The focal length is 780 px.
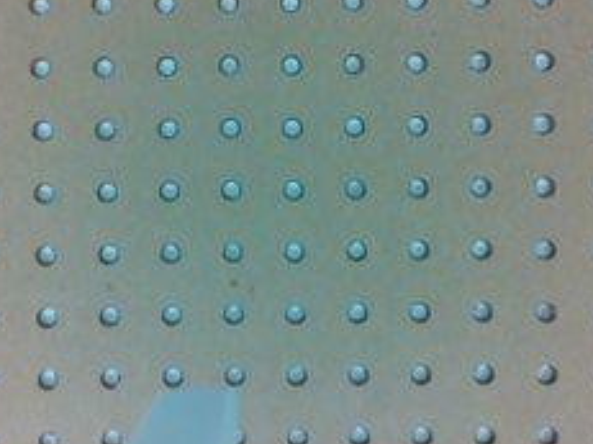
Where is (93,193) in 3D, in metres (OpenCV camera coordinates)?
(-0.082, -0.011, 0.318)

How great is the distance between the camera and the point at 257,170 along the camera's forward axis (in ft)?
1.045

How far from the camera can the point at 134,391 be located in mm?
321

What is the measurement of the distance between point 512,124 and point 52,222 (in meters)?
0.190

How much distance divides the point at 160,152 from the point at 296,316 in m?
0.087

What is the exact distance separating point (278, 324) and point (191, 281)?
1.57 inches

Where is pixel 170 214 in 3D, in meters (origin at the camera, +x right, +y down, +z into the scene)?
(-0.051, -0.003, 0.319)

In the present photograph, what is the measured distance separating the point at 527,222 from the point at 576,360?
59mm

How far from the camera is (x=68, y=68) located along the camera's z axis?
31.6 centimetres

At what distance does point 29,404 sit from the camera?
1.052ft

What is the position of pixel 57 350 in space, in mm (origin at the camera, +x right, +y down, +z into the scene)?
(-97, 52, 320)

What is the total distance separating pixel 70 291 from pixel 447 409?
0.527 ft

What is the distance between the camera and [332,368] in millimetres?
323

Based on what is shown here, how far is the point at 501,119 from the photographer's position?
12.61 inches

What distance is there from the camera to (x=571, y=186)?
32.2cm

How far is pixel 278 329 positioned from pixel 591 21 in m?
0.177

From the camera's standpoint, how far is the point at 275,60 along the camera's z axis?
1.041 ft

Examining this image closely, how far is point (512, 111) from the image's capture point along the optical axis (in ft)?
1.051
